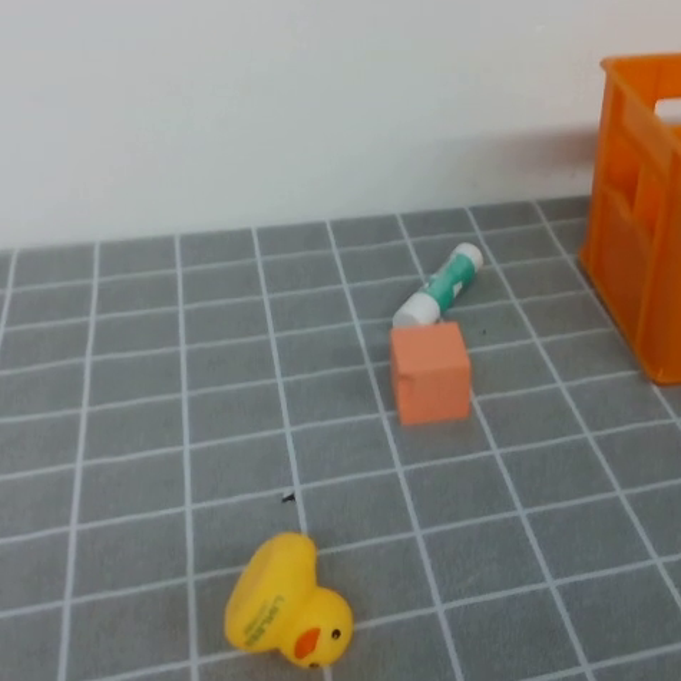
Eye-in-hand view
How far is the duck from me, looking through this camera?
A) 32 cm
B) 15 cm
A

What width must the gripper clear to close on the duck?
A) 2 cm
B) 5 cm
B

